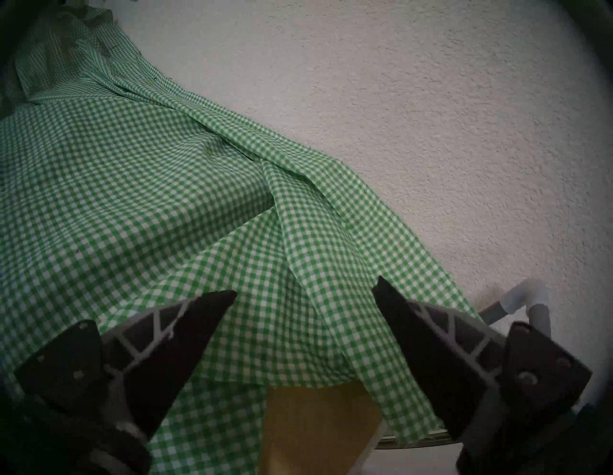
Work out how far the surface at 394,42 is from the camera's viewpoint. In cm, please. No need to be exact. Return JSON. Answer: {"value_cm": 15}
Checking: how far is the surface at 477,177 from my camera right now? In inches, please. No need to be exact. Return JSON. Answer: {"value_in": 6}
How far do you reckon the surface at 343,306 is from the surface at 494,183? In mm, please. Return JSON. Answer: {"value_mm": 141}
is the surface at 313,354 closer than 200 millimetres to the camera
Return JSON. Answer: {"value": true}
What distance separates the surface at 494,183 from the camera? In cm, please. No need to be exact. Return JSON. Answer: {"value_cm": 15}
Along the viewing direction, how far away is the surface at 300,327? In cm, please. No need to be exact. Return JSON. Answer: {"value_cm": 14}
